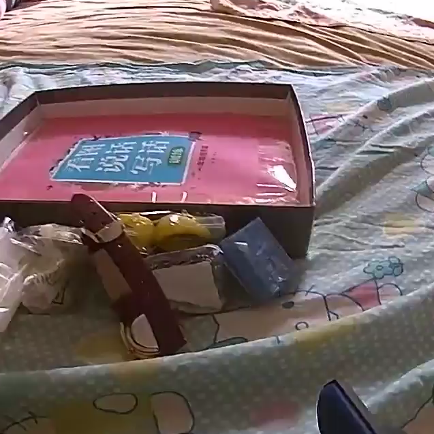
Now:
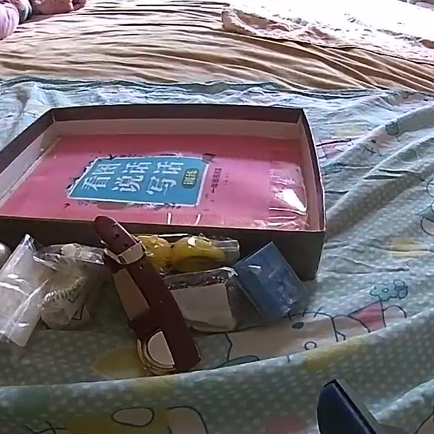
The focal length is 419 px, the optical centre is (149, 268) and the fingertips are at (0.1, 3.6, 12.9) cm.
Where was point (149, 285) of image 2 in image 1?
[129, 265]
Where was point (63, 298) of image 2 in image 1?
[43, 281]
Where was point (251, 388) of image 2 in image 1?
[239, 372]
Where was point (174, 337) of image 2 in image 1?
[157, 319]
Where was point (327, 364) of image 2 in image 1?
[319, 345]
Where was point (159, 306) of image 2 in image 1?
[140, 286]
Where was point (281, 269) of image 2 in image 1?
[269, 246]
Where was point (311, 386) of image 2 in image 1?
[303, 369]
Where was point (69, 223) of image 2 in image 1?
[51, 205]
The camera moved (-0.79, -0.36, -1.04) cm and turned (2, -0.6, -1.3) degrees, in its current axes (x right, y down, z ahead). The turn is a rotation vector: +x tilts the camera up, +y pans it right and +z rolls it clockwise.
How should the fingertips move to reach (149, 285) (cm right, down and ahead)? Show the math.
In image 1: (129, 265)
Lens distortion: small
With the camera's turn undone = (129, 265) rotated by (-2, 0.6, 1.3) degrees = (133, 279)
Parallax in x = 133 − 149 = -16 px
Pixels from centre = 133 − 149 = -16 px
Depth = (focal length × move right − pixels from centre × move ahead) ÷ parallax = (419 × (-0.79) − (-16) × (-1.04)) ÷ (-16) = (-331.01 − 16.64) ÷ (-16) = -347.65 ÷ (-16) = 21.7 cm
Right of the camera = (x − centre x) × depth ÷ focal length = (149 − 149) × 21.7 ÷ 419 = 0.0 cm
Down from the camera = (y − centre y) × depth ÷ focal length = (285 − 268) × 21.7 ÷ 419 = 0.9 cm
Offset = (right, down, depth) − fingertips = (0.0, 0.9, 21.7) − (0.1, 3.6, 12.9) = (-0.1, -2.7, 8.8) cm
Would the fingertips close on that exact spot? no
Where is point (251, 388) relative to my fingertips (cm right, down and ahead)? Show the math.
In image 1: (239, 372)
Lens distortion: small
With the camera's turn undone = (239, 372) rotated by (-2, 0.6, 1.3) degrees = (242, 390)
Parallax in x = 242 − 251 = -9 px, too small to triangulate
Depth by eye ≈ 20.3 cm
Right of the camera ≈ 5.2 cm
Down from the camera ≈ 6.2 cm
Offset = (right, down, depth) − fingertips = (5.2, 6.2, 20.3) − (0.1, 3.6, 12.9) = (5.1, 2.6, 7.4) cm
Would the fingertips close on that exact spot? no
